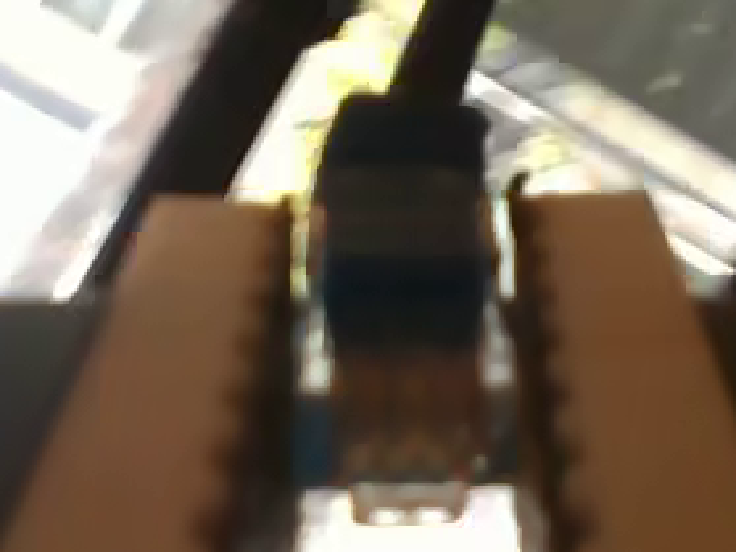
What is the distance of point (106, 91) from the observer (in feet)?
8.615

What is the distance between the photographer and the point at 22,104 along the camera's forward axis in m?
2.610

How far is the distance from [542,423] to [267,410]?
17 mm

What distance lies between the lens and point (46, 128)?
2.606m

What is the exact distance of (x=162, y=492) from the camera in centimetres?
8.8

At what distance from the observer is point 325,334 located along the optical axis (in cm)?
11.1

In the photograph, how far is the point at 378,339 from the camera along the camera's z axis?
11.0cm

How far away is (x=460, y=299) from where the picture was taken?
11.5 cm

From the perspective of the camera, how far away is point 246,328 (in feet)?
0.337

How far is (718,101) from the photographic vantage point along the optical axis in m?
2.568

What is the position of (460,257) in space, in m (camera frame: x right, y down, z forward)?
(0.007, -0.001, 0.119)

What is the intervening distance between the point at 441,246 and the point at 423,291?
10mm

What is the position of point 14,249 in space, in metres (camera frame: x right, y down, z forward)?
(-0.566, -0.043, 2.600)

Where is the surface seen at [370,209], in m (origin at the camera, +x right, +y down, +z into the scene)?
(0.000, -0.005, 0.124)

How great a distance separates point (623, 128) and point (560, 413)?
251.4cm
